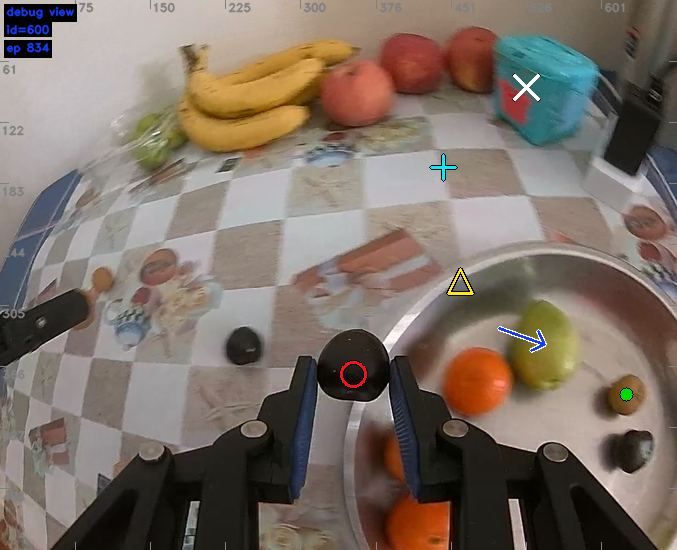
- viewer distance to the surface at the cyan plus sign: 10.3 inches
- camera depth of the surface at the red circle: 4.6 inches
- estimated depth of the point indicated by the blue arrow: 5.7 inches
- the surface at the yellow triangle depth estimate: 7.0 inches
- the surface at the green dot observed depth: 5.0 inches
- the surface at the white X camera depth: 8.6 inches
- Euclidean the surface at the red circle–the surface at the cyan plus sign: 8.2 inches
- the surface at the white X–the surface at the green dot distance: 9.6 inches
